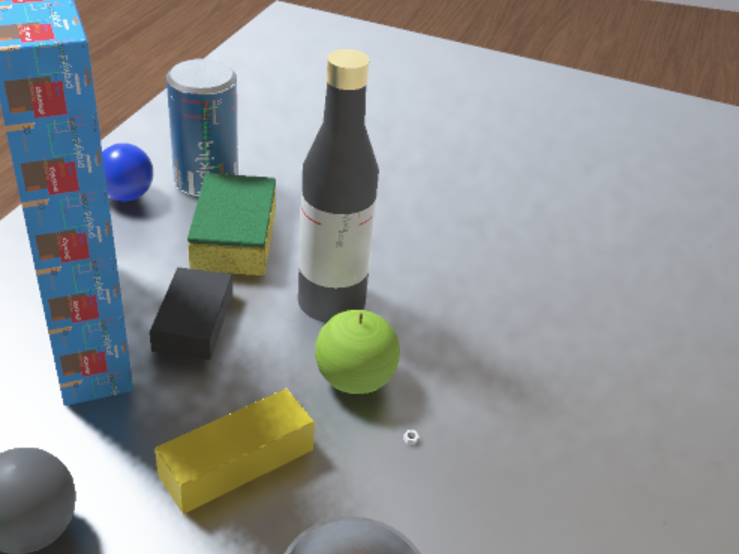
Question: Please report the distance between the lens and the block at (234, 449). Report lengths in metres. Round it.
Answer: 0.61

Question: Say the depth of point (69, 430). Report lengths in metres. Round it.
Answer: 0.65

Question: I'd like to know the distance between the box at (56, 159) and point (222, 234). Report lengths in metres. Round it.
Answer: 0.26

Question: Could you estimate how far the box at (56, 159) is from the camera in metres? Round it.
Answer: 0.54

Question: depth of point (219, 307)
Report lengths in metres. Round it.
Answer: 0.73

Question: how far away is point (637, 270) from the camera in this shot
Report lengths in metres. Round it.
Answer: 0.85

